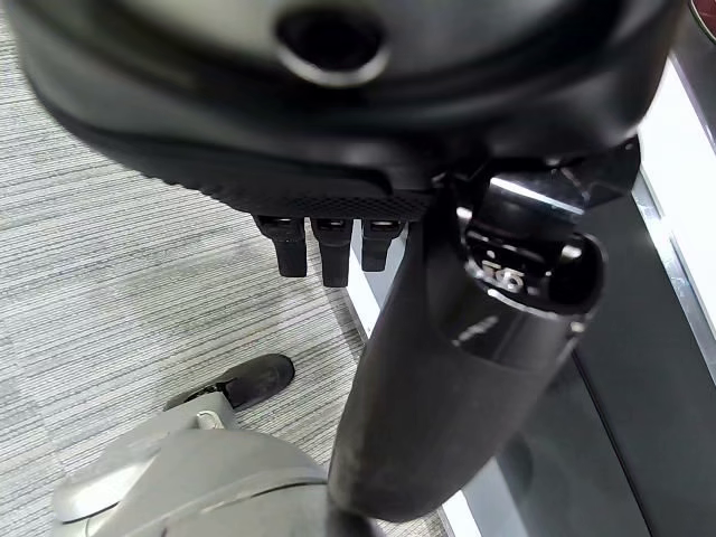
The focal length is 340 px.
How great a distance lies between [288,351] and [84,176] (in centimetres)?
45.3

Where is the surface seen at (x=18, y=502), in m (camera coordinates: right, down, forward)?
(-0.519, 0.323, 0.474)

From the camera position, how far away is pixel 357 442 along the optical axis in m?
0.10

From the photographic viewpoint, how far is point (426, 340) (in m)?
0.07

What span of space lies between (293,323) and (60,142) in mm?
495

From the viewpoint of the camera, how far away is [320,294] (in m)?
0.66

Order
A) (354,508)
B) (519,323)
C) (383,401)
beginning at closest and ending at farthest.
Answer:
(519,323) → (383,401) → (354,508)

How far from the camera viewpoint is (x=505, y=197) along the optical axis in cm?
6.2

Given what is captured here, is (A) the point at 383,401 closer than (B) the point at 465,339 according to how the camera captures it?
No

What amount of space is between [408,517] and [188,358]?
561 mm

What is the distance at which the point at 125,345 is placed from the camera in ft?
1.79

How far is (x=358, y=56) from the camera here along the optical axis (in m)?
0.05

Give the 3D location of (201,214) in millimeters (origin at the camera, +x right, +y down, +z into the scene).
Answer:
(-311, -122, 612)

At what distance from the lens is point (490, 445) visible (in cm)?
8.6

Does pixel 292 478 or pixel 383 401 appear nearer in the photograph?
pixel 383 401

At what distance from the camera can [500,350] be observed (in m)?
0.07

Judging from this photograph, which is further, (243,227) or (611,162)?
(243,227)

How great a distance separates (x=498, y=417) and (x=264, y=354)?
58.2cm

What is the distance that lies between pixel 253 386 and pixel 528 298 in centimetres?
57.6

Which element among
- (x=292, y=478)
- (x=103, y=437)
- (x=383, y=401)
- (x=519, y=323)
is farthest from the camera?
(x=103, y=437)

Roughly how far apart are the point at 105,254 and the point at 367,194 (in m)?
0.66

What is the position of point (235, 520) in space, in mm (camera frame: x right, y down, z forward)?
(-58, 99, 140)

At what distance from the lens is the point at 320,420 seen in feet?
2.04
